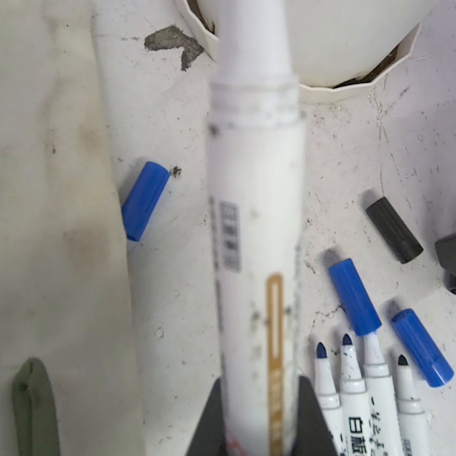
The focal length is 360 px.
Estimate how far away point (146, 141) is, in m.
0.185
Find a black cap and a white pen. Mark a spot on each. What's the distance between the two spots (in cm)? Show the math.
Black cap: at (402, 243), depth ≈ 19.3 cm
White pen: at (417, 441), depth ≈ 16.3 cm
Difference in the image plane ≈ 8.0 cm
Depth difference = 19.3 − 16.3 = 3.0 cm
Distance = √(difference in the image plane² + depth difference²) = √(8.0² + 3.0²) = 8.5 cm
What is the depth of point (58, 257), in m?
0.143
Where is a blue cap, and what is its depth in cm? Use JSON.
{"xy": [424, 352], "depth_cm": 17.8}
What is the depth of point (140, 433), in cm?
13.9
